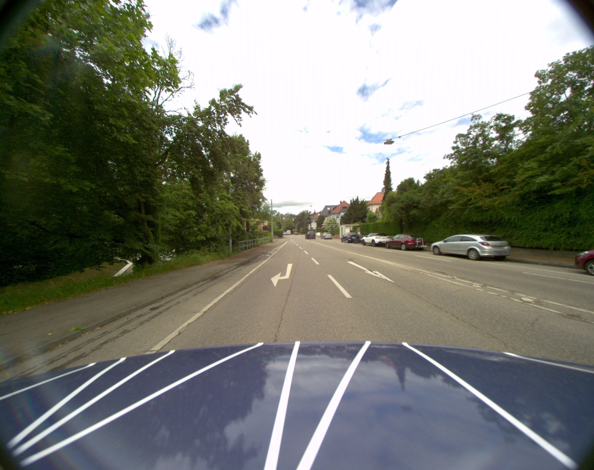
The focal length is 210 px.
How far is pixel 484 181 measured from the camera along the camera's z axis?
45.9 ft

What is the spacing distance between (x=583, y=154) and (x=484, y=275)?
7.28 meters

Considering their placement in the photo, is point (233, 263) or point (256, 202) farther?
point (256, 202)

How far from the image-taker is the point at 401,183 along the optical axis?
20.8 meters

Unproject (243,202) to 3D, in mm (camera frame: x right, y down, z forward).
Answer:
(-4520, -2864, 17412)

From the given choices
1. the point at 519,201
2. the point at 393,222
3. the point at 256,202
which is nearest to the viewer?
the point at 519,201

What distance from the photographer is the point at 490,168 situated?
42.6 feet

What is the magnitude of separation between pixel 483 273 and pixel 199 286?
1088 cm

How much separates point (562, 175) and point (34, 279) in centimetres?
3329

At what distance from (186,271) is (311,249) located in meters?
13.0

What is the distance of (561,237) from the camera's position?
403 inches

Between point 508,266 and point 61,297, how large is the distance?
16512mm

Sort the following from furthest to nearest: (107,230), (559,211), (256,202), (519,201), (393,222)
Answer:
(393,222) > (256,202) > (519,201) > (559,211) > (107,230)

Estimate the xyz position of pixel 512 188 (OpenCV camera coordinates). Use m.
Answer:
(11.74, -2.67, 11.45)

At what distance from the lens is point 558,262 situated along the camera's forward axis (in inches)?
387

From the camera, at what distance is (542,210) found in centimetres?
1087

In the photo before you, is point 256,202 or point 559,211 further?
point 256,202

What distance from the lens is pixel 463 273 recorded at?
8120 mm

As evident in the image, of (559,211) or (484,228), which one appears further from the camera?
(484,228)

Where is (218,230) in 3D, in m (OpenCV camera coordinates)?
(-5.45, -0.45, 14.23)

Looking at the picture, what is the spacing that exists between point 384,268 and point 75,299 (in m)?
10.7

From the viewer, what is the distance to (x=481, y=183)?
46.1 feet

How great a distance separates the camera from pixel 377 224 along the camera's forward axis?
2908 cm
